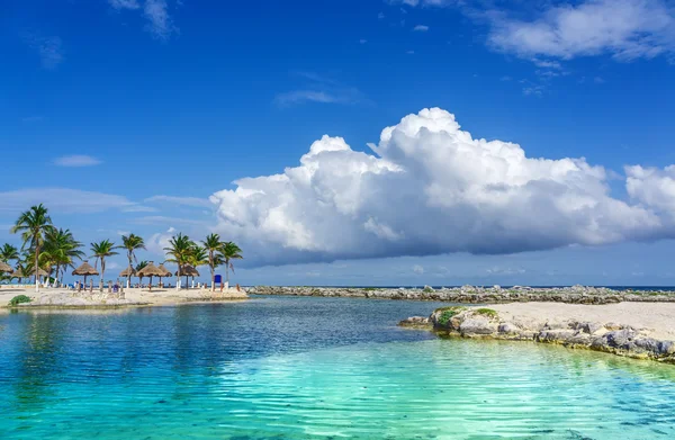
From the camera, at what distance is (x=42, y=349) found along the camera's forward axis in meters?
28.1

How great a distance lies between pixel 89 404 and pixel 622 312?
1571 inches

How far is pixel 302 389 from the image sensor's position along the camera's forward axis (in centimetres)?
1794

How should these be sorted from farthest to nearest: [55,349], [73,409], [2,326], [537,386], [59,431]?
[2,326] > [55,349] > [537,386] > [73,409] > [59,431]

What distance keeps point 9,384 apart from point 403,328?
32.5 metres

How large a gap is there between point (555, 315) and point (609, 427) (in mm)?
26067

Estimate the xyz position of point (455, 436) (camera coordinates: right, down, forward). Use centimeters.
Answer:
(316, 581, 1244)

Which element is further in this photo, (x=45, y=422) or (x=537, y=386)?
(x=537, y=386)

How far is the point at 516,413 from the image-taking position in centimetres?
1438

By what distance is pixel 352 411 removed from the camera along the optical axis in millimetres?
14820

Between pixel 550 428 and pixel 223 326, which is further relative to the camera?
pixel 223 326

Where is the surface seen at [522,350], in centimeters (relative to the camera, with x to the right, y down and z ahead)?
(1135, 800, 2836)

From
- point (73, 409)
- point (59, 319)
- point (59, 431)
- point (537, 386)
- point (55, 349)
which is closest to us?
point (59, 431)

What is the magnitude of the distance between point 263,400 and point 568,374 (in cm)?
1377

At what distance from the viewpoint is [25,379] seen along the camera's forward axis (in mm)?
19672

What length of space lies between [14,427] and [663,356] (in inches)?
1105

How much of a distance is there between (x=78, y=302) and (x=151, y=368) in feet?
172

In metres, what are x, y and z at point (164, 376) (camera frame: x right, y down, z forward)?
(-7.77, 7.03, 20.80)

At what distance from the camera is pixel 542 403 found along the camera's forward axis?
51.2ft

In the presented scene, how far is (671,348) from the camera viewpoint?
23.7 meters

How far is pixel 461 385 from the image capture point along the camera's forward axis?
1848 centimetres

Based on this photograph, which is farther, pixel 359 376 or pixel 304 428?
pixel 359 376

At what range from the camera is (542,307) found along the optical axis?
43.9m
